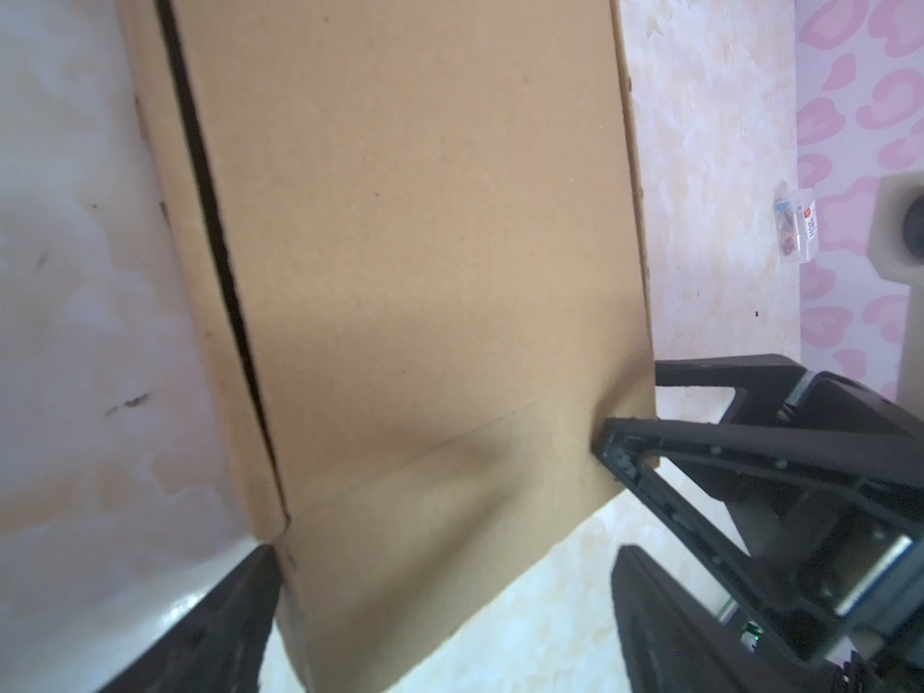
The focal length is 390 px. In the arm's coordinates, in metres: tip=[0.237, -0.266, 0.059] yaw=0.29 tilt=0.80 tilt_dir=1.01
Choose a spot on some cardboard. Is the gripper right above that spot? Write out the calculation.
Cardboard: at (391, 148)
Spot straight below the gripper: (413, 550)
Offset right in the image ≈ -0.010 m
Offset up in the image ≈ 0.096 m
Image right, in the arm's axes = (cos(yaw), sin(yaw)) = (cos(0.29), sin(0.29)) = (0.958, 0.286)
Image up, in the arm's axes = (-sin(yaw), cos(yaw)) = (-0.286, 0.958)
Move = offset right * image right + offset up * image up = -0.010 * (0.958, 0.286) + 0.096 * (-0.286, 0.958) = (-0.037, 0.089) m
Goal = tip + move = (0.237, -0.266) + (-0.037, 0.089) = (0.200, -0.177) m
Length of the move = sqrt((-0.037)^2 + 0.089^2) = 0.096 m
Lined up (within 0.02 m)? 0.096 >= 0.02, so no
